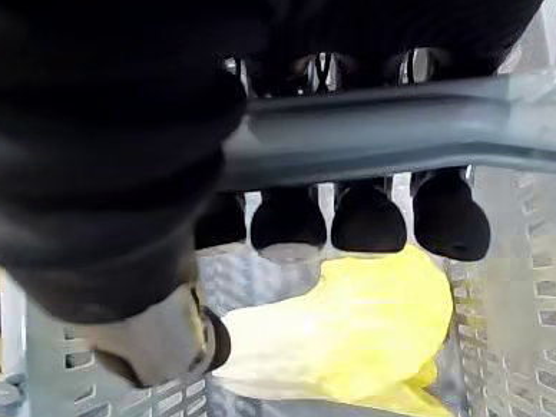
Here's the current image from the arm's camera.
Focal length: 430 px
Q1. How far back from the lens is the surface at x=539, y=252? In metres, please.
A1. 0.192 m.

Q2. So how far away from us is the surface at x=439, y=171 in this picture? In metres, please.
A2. 0.110 m.

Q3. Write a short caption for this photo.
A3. Robotic hand at a plastic basket

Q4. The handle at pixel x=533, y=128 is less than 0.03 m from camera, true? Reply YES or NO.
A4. NO.

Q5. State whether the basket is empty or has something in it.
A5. The basket has something in it, including a yellow and white item.

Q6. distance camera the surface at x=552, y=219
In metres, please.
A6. 0.178 m.

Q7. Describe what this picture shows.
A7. A black robotic hand with several fingers reaches over a grey bar above a light, perforated plastic basket holding a soft-looking yellow and white item.

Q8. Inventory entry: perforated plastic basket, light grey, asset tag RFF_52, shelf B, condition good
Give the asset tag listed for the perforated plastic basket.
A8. RFF_52

